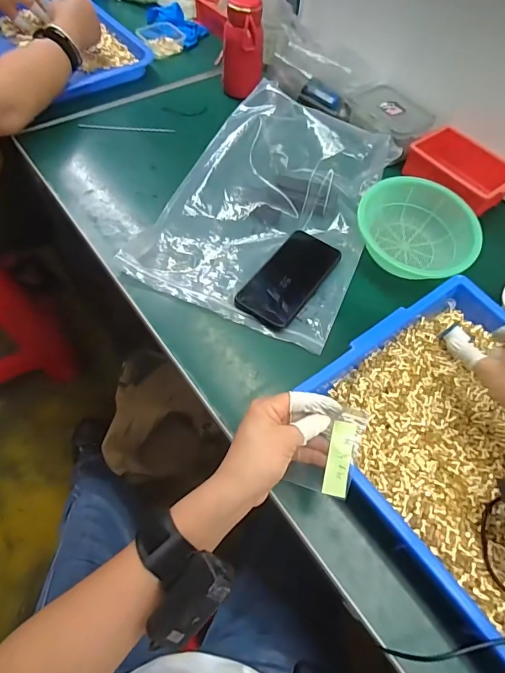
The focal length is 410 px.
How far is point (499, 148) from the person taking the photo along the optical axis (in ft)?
2.429

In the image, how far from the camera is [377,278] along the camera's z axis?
0.560 metres

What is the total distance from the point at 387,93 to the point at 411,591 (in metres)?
0.708

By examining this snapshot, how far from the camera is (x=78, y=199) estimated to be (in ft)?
1.984

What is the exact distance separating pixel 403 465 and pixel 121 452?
2.642 ft

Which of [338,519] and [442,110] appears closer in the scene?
[338,519]

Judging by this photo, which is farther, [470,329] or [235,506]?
[470,329]

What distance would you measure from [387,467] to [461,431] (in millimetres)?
103

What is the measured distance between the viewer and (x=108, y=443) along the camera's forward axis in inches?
40.82

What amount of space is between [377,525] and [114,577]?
0.797ft

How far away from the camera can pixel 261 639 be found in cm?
51.1

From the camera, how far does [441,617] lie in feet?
1.210

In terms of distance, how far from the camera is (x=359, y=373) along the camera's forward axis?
467mm

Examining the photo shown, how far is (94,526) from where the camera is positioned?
67.4 centimetres

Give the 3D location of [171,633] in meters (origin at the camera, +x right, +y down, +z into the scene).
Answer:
(-0.058, 0.212, 0.294)

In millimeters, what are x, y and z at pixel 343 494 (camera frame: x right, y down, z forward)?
(78, 135, 352)

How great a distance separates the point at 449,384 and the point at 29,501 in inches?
44.83

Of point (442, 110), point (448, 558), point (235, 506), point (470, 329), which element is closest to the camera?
point (235, 506)

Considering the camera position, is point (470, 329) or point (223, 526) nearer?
point (223, 526)

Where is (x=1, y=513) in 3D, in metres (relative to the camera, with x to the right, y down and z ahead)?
(-0.677, 0.479, 1.113)

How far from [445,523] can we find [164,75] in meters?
0.876

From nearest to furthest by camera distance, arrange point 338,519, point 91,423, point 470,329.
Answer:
point 338,519, point 470,329, point 91,423

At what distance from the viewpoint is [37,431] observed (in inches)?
47.61
